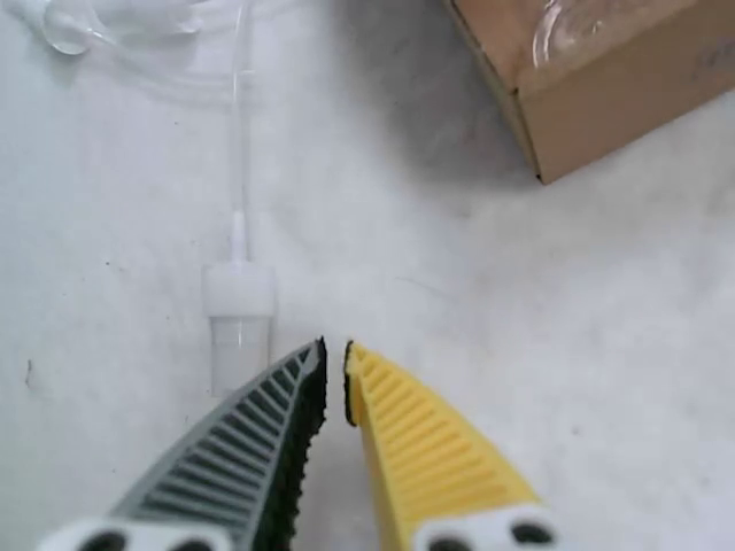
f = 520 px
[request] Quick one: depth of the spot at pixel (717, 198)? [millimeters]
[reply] 133 millimeters
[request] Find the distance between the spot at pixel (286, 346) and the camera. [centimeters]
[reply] 18.3 centimeters
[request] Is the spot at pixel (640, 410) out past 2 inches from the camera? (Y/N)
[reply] Y
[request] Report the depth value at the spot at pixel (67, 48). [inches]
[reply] 10.2 inches
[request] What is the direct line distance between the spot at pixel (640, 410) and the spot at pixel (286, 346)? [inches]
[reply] 4.4 inches
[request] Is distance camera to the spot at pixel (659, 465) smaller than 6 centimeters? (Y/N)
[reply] N
